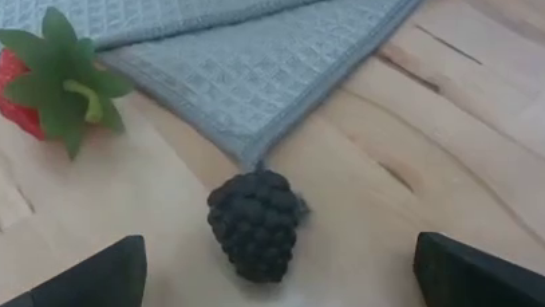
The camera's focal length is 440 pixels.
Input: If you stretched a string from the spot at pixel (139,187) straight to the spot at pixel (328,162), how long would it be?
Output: 5.7 cm
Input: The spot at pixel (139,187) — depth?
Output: 12.8 cm
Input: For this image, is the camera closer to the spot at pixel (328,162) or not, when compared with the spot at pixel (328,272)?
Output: No
